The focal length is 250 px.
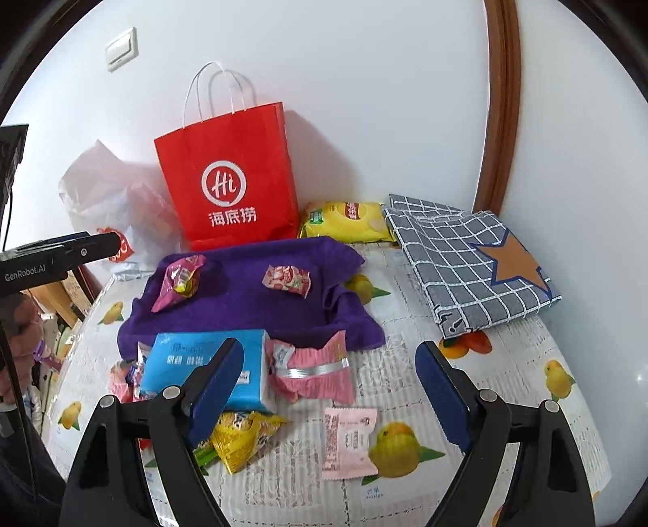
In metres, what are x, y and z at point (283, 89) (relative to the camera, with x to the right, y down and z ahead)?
(-0.084, -0.344, 0.363)

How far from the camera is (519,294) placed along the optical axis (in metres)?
0.304

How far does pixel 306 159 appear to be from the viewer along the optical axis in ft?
1.533

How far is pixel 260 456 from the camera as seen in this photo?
202 mm

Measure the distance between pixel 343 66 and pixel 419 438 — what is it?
57.2 centimetres

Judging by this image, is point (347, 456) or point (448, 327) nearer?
point (347, 456)

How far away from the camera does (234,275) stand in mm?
422

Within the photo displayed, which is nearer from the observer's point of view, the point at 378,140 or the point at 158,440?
the point at 158,440

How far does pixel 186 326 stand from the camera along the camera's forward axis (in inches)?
13.30

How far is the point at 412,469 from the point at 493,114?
2.105 ft

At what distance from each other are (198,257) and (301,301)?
211 mm

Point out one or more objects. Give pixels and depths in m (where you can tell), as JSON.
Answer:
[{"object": "folded check cloth", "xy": [470, 259], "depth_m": 0.393}, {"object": "red bag", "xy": [229, 182], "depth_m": 0.375}, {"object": "switch", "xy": [121, 49]}, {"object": "white wall", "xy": [364, 81], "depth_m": 0.362}]

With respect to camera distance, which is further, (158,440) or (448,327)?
(448,327)

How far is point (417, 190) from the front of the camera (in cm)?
53.1

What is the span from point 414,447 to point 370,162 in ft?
1.639

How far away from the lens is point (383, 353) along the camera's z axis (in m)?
0.293

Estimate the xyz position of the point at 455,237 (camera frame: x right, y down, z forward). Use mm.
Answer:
(250, -77, 450)

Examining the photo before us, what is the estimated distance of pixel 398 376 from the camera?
266 millimetres
